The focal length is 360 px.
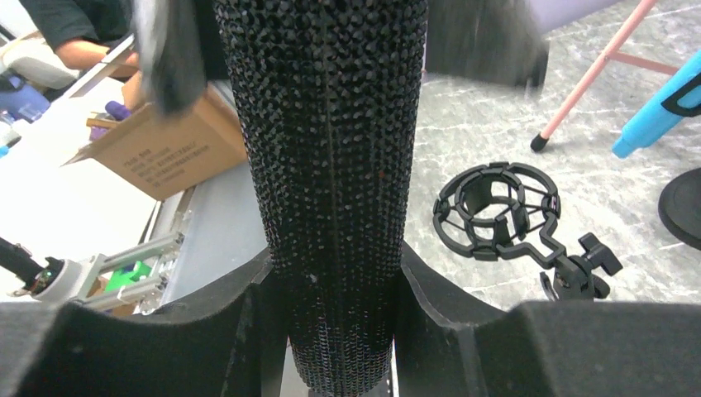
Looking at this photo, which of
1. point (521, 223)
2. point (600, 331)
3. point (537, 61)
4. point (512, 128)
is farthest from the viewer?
point (512, 128)

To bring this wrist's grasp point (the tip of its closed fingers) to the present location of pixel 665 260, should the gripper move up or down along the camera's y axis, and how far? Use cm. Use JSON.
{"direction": "down", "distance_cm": 5.1}

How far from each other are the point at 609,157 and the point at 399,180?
53.6 cm

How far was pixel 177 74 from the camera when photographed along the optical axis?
82 millimetres

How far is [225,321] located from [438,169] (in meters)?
0.588

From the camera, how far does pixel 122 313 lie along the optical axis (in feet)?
2.661

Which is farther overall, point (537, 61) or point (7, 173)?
point (7, 173)

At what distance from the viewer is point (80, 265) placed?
894 mm

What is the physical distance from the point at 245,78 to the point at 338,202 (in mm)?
30

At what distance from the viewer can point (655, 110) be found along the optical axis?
33.1 centimetres

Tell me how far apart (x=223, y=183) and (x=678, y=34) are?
3.163ft

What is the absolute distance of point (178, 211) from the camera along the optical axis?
960mm

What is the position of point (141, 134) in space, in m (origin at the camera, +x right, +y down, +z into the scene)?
(-0.524, -0.152, 0.866)

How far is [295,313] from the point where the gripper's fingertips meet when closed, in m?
0.050

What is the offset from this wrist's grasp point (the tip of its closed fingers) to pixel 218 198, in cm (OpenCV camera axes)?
(-34.2, -1.4, 75.0)

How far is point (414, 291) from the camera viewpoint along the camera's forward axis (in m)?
0.085

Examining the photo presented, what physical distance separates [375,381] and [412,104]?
96 millimetres

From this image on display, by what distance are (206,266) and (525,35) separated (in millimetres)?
768

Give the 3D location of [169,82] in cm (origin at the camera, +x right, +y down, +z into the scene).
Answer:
(-4.0, -2.5, 7.7)

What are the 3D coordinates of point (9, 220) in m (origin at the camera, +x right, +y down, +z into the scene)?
(-1.462, 0.099, 1.494)

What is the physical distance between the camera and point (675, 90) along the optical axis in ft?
0.999

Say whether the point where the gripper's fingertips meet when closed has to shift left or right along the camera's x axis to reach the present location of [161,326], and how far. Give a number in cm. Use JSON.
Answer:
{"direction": "left", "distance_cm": 1.9}

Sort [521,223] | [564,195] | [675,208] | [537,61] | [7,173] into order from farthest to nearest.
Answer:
1. [7,173]
2. [564,195]
3. [675,208]
4. [521,223]
5. [537,61]

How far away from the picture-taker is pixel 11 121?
2217mm

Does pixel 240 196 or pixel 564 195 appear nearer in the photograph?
pixel 564 195

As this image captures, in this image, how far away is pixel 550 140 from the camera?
21.90 inches
